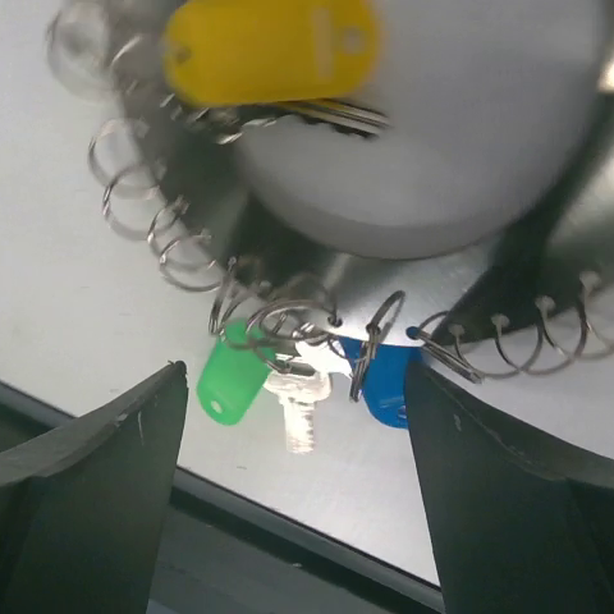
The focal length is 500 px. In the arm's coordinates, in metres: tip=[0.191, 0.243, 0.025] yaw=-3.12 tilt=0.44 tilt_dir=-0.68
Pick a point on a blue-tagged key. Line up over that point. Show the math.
Blue-tagged key: pixel (384, 386)
Spot straight below the gripper: (307, 349)
Gap right in the image ≈ 0.025 m
Gap up in the image ≈ -0.008 m
Image right, in the arm's axes = (cos(yaw), sin(yaw)) = (cos(-3.12), sin(-3.12)) = (-1.000, -0.022)
Image up, in the arm's axes = (-sin(yaw), cos(yaw)) = (0.022, -1.000)
Move = gap right × image right + gap up × image up = 0.025 × (-1.000, -0.022) + (-0.008) × (0.022, -1.000) = (-0.025, 0.007) m
New position = tip + move = (0.191, 0.243) + (-0.025, 0.007) = (0.166, 0.250) m
Length of the move = √((-0.025)² + 0.007²) = 0.026 m
Already lined up (within 0.02 m)? 0.026 ≥ 0.02, so no
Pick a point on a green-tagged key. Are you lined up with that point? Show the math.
Green-tagged key: pixel (234, 376)
Spot straight below the gripper: (307, 349)
Gap right in the image ≈ -0.025 m
Gap up in the image ≈ -0.016 m
Image right, in the arm's axes = (cos(yaw), sin(yaw)) = (cos(-3.12), sin(-3.12)) = (-1.000, -0.022)
Image up, in the arm's axes = (-sin(yaw), cos(yaw)) = (0.022, -1.000)
Move = gap right × image right + gap up × image up = -0.025 × (-1.000, -0.022) + (-0.016) × (0.022, -1.000) = (0.025, 0.017) m
New position = tip + move = (0.191, 0.243) + (0.025, 0.017) = (0.216, 0.260) m
Length of the move = √(0.025² + 0.017²) = 0.030 m
Lined up (within 0.02 m)? 0.030 ≥ 0.02, so no
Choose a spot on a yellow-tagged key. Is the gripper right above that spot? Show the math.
Yellow-tagged key: pixel (234, 51)
Spot straight below the gripper: (307, 349)
Gap right in the image ≈ -0.016 m
Gap up in the image ≈ 0.085 m
Image right, in the arm's axes = (cos(yaw), sin(yaw)) = (cos(-3.12), sin(-3.12)) = (-1.000, -0.022)
Image up, in the arm's axes = (-sin(yaw), cos(yaw)) = (0.022, -1.000)
Move = gap right × image right + gap up × image up = -0.016 × (-1.000, -0.022) + 0.085 × (0.022, -1.000) = (0.018, -0.085) m
New position = tip + move = (0.191, 0.243) + (0.018, -0.085) = (0.209, 0.158) m
Length of the move = √(0.018² + (-0.085)²) = 0.087 m
Lined up (within 0.02 m)? 0.087 ≥ 0.02, so no
